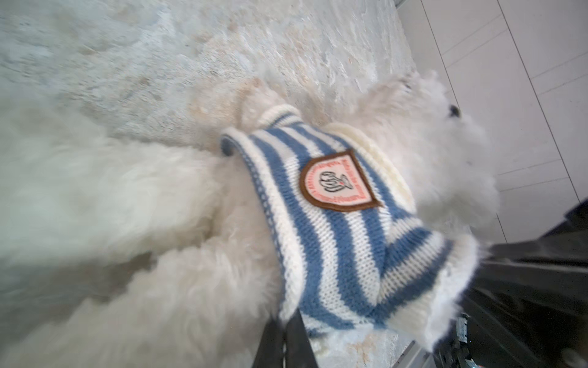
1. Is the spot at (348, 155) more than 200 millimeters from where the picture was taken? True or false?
false
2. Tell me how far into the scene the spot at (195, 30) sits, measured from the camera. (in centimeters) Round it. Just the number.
19
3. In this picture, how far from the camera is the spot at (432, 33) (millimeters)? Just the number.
579
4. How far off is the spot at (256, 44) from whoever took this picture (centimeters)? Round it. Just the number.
23
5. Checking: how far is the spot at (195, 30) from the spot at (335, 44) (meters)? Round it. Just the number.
0.24
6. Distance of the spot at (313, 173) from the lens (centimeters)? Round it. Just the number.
10
